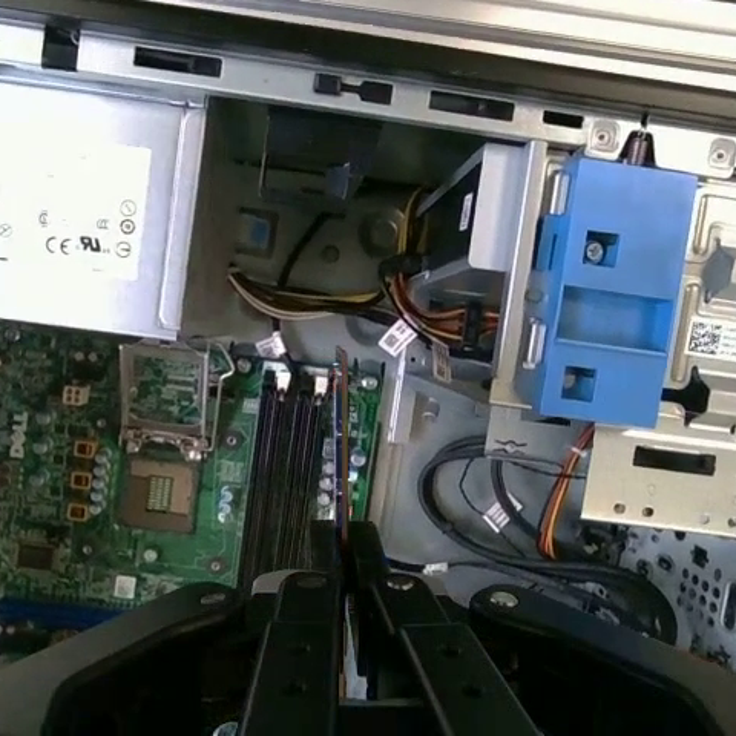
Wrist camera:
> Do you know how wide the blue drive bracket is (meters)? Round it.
around 0.05 m
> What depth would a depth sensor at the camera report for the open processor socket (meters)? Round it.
around 0.35 m
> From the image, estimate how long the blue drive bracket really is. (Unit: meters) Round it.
around 0.08 m
